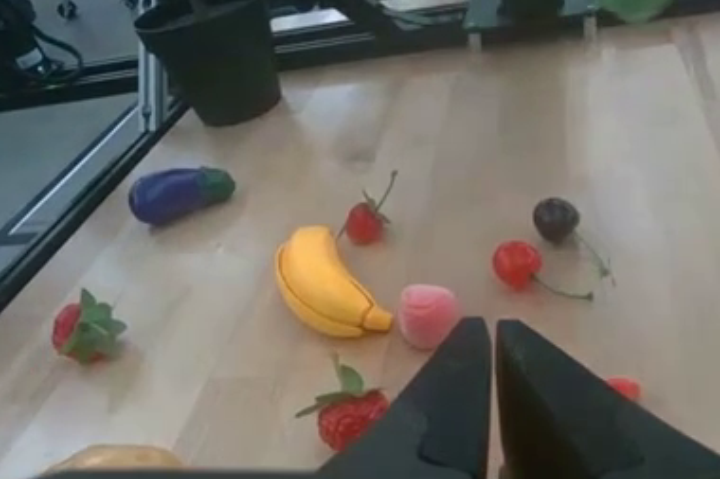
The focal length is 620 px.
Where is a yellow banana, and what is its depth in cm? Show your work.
Pixel: (328, 300)
Edges: (296, 313), (349, 274)
Span in pixels = √((349 - 296)² + (313 - 274)²) = 66 px
Real span ≈ 3.5 cm
Distance = focal length · real span / span in pixels = 620 · 3.5 / 66 = 32.9 cm
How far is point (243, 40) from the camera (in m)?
0.527
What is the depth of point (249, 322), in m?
0.351
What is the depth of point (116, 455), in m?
0.254
